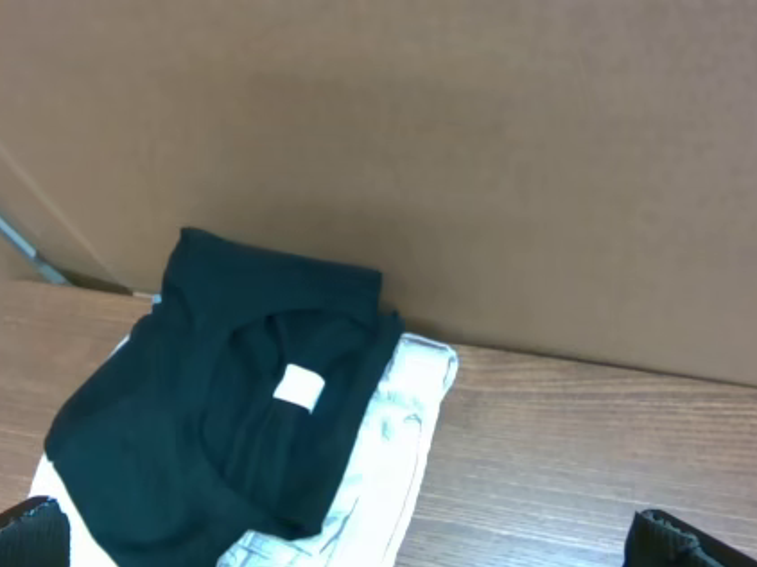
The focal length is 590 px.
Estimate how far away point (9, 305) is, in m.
0.611
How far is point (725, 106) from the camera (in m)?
0.266
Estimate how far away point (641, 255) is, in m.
0.379
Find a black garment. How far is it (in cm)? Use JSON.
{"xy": [194, 460], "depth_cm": 37.4}
